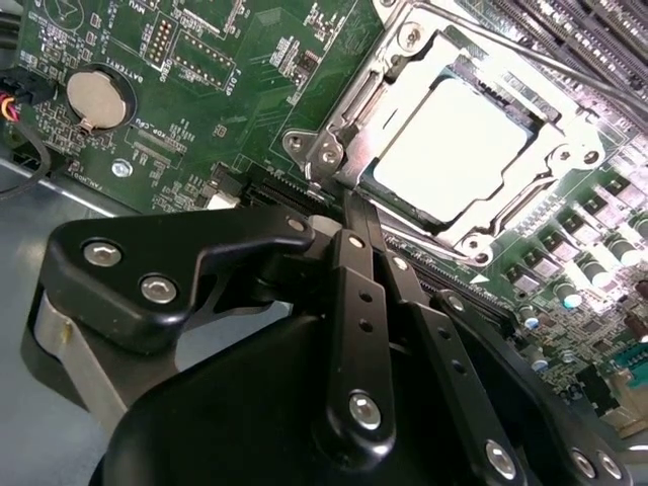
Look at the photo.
<question>Measure the metal socket @ 334,153 to the motherboard @ 219,87, straight line.
[A] 21.5 centimetres
[B] 4.6 centimetres
[C] 46.6 centimetres
[D] 10.0 centimetres</question>
<answer>[B]</answer>
<question>is the point at 376,290 closer than 5 centimetres to the camera
[A] Yes
[B] No</question>
<answer>[B]</answer>
<question>Estimate the distance that separates the point at 297,34 and the cpu @ 461,147.
[A] 6.6 centimetres
[B] 13.9 centimetres
[C] 29.3 centimetres</question>
<answer>[A]</answer>
<question>Say the depth of the point at 376,372.
[A] 7.1 centimetres
[B] 13.8 centimetres</question>
<answer>[A]</answer>
<question>How much distance separates the camera from the motherboard @ 219,87?
[A] 13.9 centimetres
[B] 7.4 centimetres</question>
<answer>[A]</answer>
<question>Find the depth of the cpu @ 461,147.
[A] 13.9 centimetres
[B] 23.9 centimetres</question>
<answer>[A]</answer>
<question>Could you check which is nearer to the camera, the point at 533,399 or the point at 297,34?
[A] the point at 533,399
[B] the point at 297,34</question>
<answer>[A]</answer>
